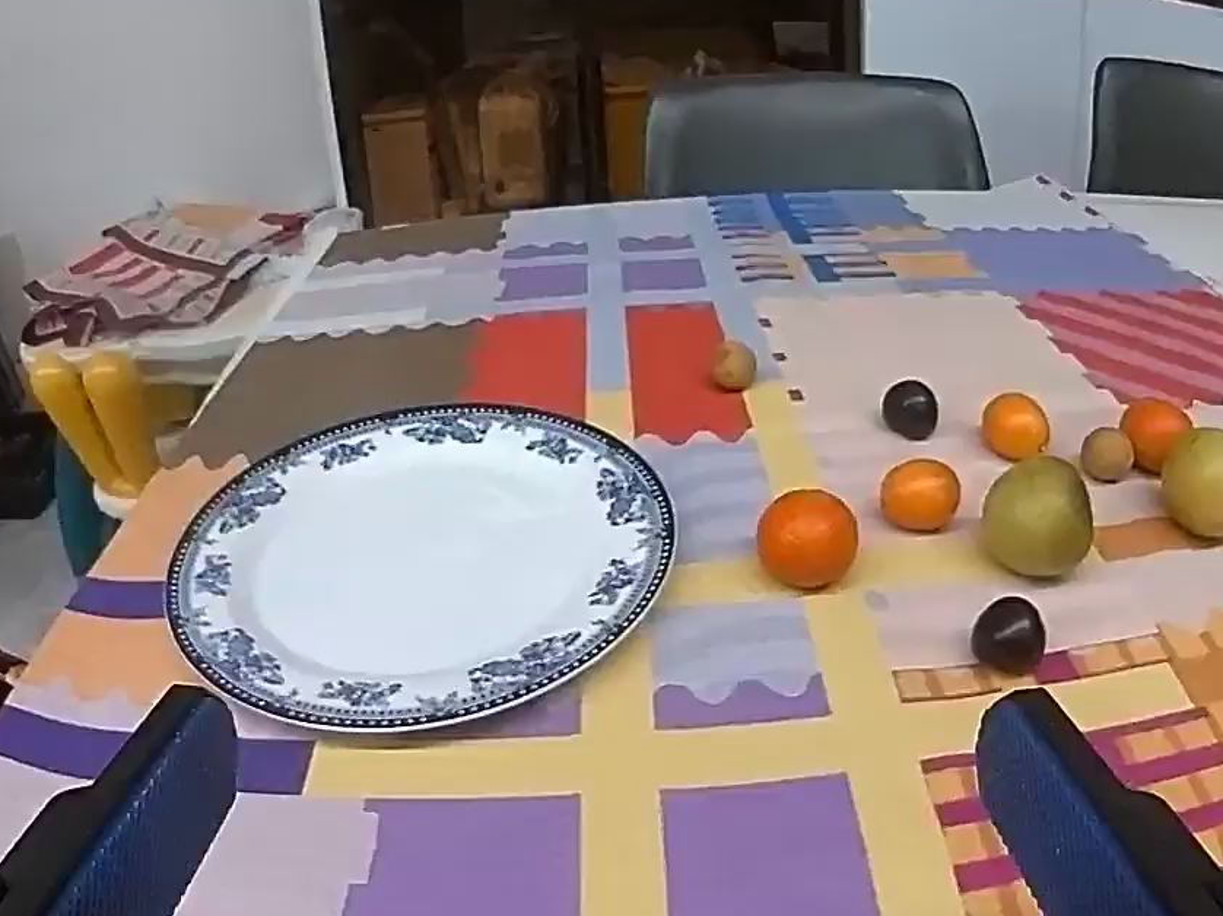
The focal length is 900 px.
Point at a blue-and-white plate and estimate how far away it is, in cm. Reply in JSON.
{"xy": [402, 571], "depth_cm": 36.8}
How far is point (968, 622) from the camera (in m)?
0.321
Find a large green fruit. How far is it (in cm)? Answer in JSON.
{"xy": [1035, 531], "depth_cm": 31.8}
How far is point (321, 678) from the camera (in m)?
0.304
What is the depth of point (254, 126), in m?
1.625
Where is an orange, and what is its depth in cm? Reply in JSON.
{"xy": [807, 538], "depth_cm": 33.2}
